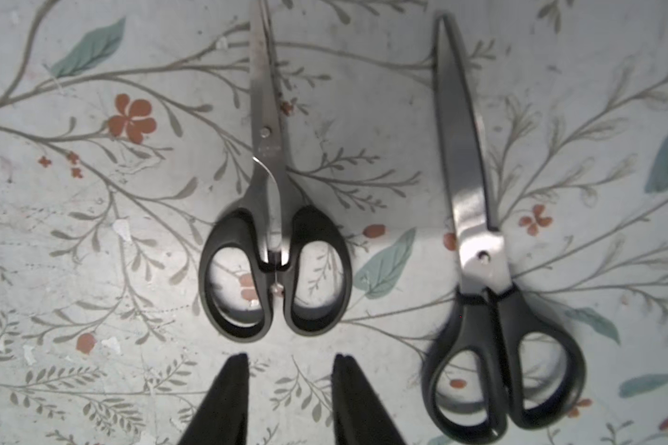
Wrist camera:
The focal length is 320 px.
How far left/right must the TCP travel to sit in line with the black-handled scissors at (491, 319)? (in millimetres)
79 mm right, approximately.
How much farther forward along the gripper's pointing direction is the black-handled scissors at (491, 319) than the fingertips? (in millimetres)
30 mm from the fingertips.
